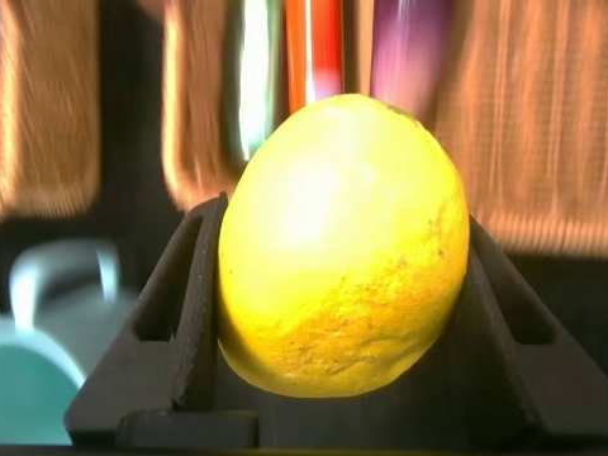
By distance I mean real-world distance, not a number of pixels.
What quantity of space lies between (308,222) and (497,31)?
19.6 centimetres

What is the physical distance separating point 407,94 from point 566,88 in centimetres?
9.6

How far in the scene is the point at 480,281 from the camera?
98mm

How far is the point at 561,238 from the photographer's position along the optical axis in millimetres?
202

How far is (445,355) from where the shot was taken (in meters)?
0.237

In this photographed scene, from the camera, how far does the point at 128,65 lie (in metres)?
0.239

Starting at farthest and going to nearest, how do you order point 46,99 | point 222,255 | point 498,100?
point 498,100 → point 46,99 → point 222,255

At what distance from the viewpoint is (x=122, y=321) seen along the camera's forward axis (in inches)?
8.24

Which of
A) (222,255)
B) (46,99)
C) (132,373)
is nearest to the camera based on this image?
(132,373)

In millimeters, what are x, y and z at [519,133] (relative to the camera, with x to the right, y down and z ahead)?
(115, -50, 221)

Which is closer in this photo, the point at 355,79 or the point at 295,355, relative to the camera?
the point at 295,355

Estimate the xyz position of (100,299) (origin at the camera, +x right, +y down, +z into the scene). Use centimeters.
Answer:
(-10.8, 3.8, 21.4)

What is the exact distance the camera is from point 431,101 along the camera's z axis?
20.0cm

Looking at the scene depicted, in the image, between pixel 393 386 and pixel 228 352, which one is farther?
pixel 393 386

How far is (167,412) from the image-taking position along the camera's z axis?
0.227 ft

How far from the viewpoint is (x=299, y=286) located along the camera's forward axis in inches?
3.39

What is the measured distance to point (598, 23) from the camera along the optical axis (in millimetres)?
214

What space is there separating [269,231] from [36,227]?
224 mm

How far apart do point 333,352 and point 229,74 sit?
0.147 m

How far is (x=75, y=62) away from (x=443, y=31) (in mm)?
185

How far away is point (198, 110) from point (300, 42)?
5.3 cm

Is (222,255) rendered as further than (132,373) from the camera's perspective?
Yes

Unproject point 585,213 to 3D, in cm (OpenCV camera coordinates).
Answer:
(14.8, -0.8, 21.7)
